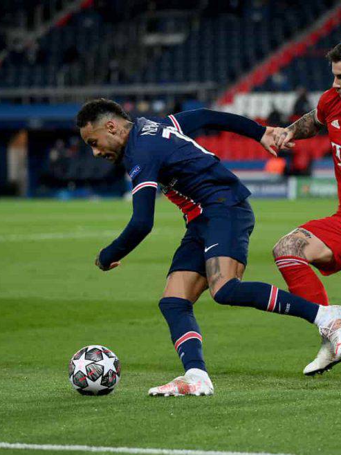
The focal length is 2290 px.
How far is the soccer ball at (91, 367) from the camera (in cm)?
1296.9
